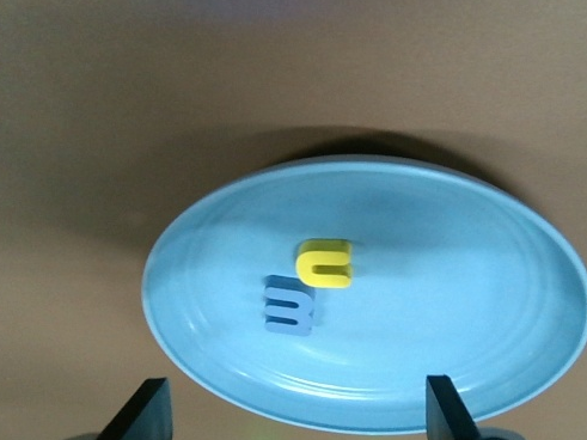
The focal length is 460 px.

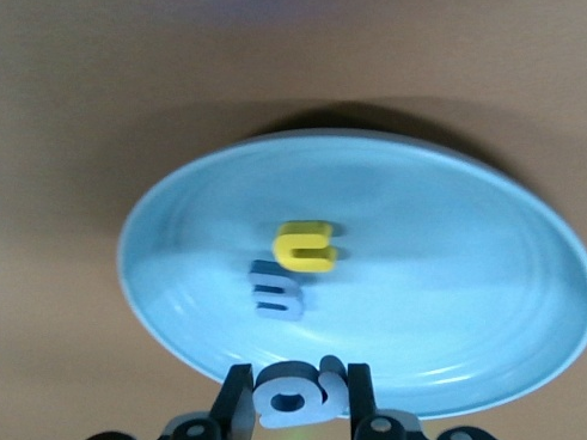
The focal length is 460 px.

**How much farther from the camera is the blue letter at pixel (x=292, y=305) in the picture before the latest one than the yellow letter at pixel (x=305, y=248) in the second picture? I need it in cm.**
3.3cm.

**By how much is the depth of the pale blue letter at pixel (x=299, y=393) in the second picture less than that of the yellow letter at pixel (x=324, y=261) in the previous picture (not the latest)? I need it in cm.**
4.8cm.

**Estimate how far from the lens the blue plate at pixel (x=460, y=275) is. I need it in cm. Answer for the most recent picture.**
19.6cm.

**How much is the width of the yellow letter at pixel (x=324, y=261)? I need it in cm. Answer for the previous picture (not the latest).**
2.3cm.

